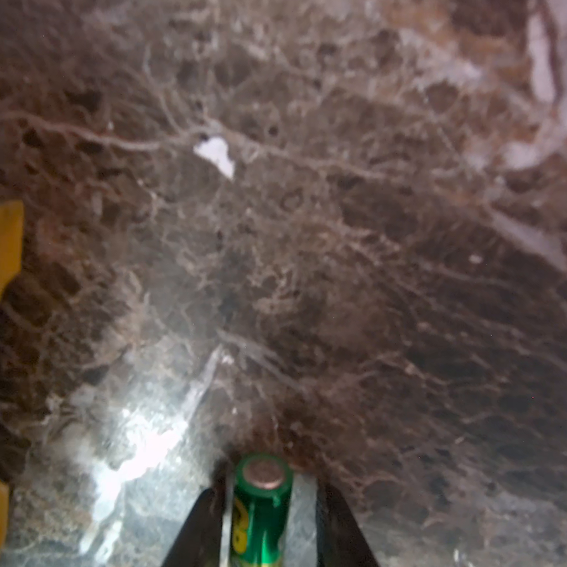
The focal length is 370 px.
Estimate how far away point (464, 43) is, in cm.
7.3
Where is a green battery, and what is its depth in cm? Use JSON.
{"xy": [260, 480], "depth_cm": 8.8}
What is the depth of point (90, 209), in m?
0.08
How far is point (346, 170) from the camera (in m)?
0.08
